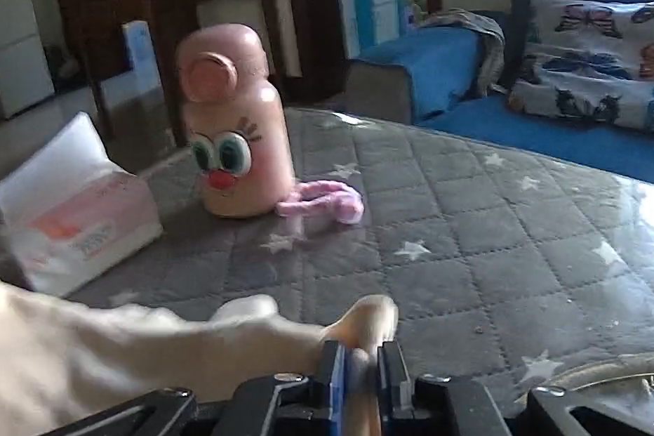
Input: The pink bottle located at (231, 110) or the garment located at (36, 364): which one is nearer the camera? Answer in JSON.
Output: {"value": "garment"}
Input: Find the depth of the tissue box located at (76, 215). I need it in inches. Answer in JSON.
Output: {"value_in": 13.9}
